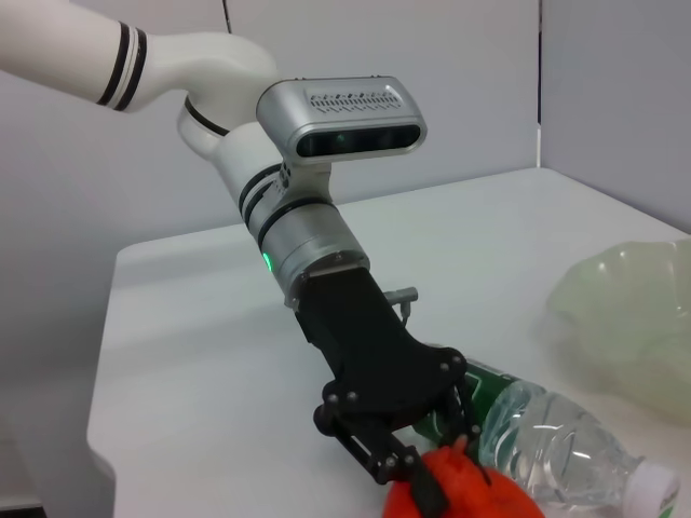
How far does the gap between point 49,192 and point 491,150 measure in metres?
0.579

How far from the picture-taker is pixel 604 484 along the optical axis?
0.348 meters

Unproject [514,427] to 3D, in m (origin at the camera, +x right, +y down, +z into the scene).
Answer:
(0.092, 0.095, 0.373)

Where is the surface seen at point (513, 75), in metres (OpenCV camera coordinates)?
(0.216, -0.250, 0.885)

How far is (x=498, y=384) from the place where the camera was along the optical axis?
39.3 cm

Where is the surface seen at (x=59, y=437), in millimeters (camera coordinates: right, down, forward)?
(-410, 248, 925)

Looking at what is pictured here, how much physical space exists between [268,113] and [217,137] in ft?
0.477

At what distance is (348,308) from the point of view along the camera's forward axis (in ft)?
1.210

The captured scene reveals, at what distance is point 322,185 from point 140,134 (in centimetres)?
44.9

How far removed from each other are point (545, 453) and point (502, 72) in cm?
63.7

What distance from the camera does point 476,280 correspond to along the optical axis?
648 millimetres

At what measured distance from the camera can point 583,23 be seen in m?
0.788

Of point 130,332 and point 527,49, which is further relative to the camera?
point 527,49

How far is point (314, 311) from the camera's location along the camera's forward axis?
1.207 feet

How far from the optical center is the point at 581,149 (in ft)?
2.783

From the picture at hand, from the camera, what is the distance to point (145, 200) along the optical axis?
0.824 meters

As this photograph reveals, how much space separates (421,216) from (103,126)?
396mm

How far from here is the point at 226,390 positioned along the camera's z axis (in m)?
0.520

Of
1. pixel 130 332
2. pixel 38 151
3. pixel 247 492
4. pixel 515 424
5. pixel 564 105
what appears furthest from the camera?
pixel 564 105

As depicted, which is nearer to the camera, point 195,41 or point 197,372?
point 195,41

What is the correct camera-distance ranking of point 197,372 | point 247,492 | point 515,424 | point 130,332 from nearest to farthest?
point 515,424 < point 247,492 < point 197,372 < point 130,332

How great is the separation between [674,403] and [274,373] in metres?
0.293
